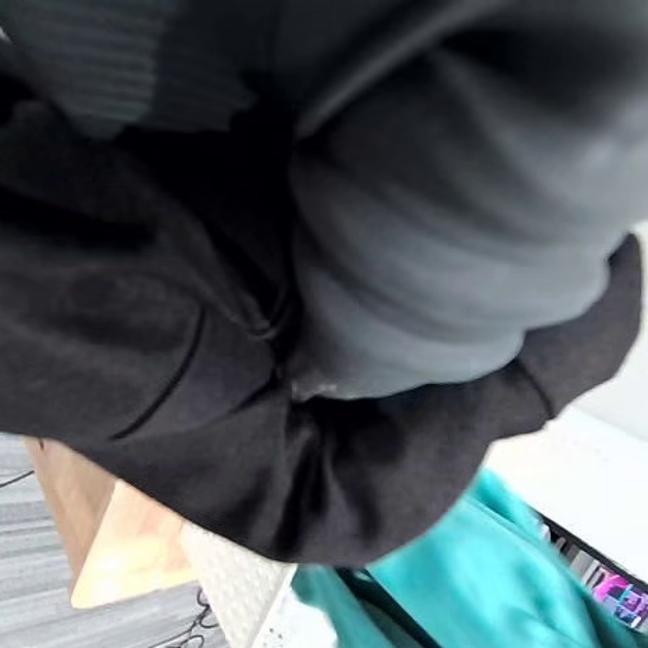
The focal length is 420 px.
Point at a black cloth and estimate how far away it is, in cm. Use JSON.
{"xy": [36, 278], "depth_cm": 6.8}
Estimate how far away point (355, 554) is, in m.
0.10
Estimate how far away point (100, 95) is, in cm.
7.8
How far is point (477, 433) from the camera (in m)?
0.10
